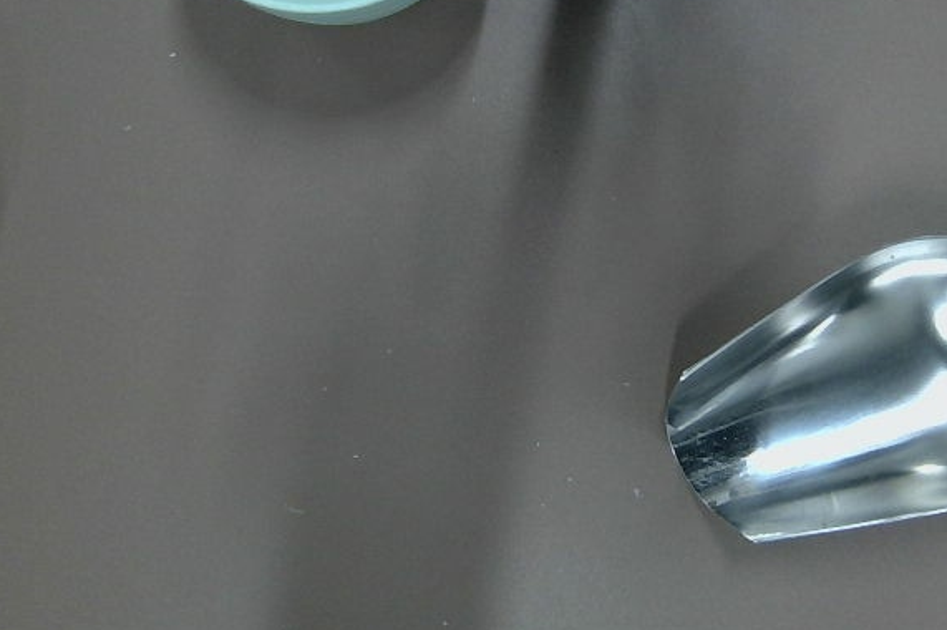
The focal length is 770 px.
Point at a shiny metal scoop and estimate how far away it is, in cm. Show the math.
Location: (893, 395)
Edges: (845, 269), (890, 520)
Size in the image = sqrt((890 - 845)^2 + (520 - 269)^2) = 255 px
Real size: about 9.8 cm
Distance from the camera = focal length * real size / size in the image = 770 * 9.8 / 255 = 29.6 cm
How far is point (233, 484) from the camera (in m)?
0.32
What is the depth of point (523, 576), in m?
0.31
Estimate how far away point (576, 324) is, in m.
0.32
